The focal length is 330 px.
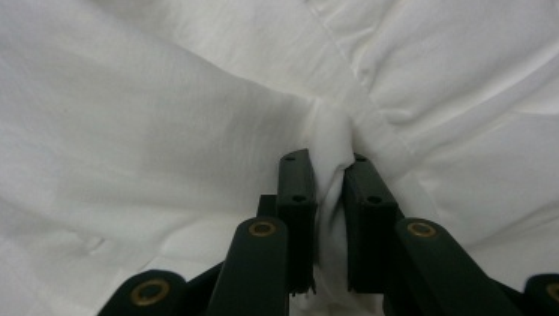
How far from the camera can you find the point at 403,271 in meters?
0.066

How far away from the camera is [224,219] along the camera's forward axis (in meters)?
0.134

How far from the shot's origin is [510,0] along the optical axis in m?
0.133

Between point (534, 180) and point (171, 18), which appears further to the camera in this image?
point (171, 18)

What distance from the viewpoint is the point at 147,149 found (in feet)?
0.463

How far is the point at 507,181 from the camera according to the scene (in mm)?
113

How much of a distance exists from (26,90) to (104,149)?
5.2 cm

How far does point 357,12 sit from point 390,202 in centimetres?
9.6

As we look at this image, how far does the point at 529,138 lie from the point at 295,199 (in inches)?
3.74

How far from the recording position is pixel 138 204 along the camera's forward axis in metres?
0.138

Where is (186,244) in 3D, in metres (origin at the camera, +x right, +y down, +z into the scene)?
(-0.037, 0.035, 0.131)

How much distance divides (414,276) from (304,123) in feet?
0.269

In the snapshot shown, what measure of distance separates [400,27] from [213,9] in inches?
3.42

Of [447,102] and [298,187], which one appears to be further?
[447,102]

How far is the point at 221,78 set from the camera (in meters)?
0.141

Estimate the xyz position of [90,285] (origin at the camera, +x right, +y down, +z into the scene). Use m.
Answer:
(-0.075, 0.050, 0.129)

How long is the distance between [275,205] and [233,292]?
0.036 meters

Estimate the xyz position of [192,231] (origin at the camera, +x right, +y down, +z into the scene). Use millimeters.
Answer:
(-35, 30, 133)

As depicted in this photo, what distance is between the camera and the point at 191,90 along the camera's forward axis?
0.462 feet

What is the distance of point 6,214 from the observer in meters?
0.147
